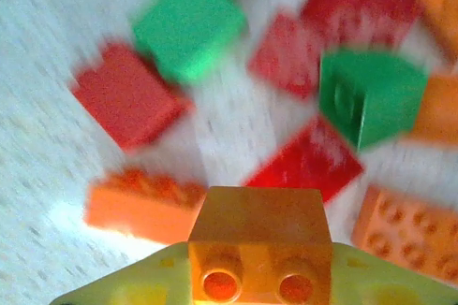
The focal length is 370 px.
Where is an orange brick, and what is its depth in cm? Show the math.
Location: (260, 242)
Edge pixels: (188, 247), (331, 250)
Size in pixels = √((331 - 188)² + (250 - 247)²) = 143 px
True size ≈ 3.0 cm
Distance = focal length · true size / size in pixels = 370 · 3.0 / 143 = 7.8 cm
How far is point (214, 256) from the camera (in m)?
0.078
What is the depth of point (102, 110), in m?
0.155
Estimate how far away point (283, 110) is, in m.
0.181
